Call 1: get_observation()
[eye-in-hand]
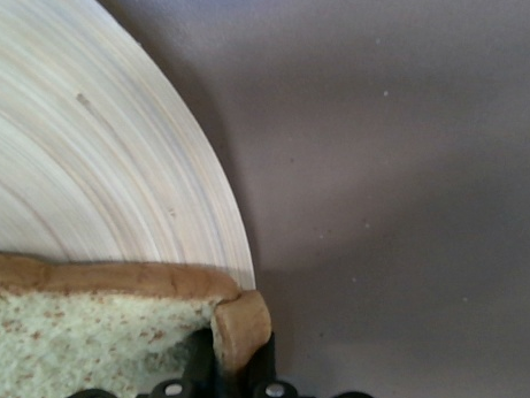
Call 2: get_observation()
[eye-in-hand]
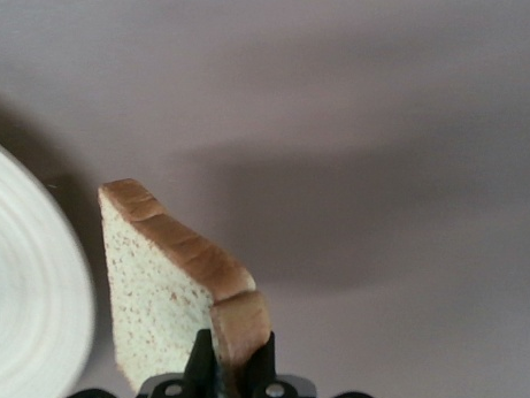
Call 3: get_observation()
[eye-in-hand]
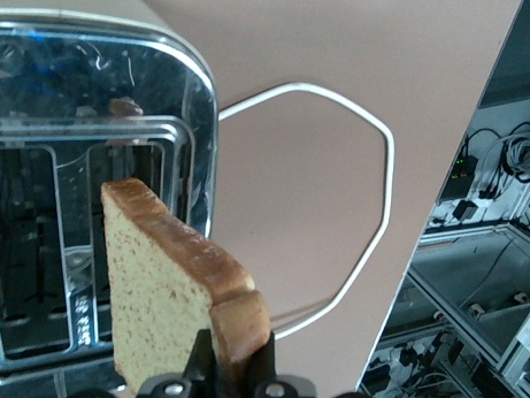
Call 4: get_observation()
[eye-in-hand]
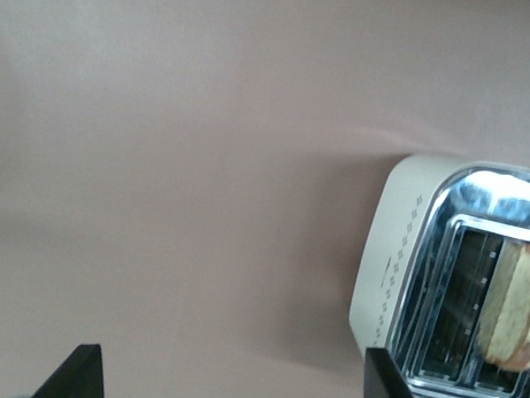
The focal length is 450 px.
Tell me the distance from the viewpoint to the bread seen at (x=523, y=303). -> Roughly 35.8 centimetres
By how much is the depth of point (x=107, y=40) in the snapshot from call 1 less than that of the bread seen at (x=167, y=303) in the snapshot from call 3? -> 4.2 centimetres
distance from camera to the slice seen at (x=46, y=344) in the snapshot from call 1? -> Roughly 14.2 centimetres
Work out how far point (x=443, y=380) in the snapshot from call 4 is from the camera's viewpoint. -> Roughly 39.8 centimetres
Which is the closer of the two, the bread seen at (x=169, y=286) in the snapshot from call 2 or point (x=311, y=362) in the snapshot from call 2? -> The bread seen at (x=169, y=286) in the snapshot from call 2
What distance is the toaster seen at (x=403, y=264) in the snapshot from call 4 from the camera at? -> Roughly 40.1 centimetres
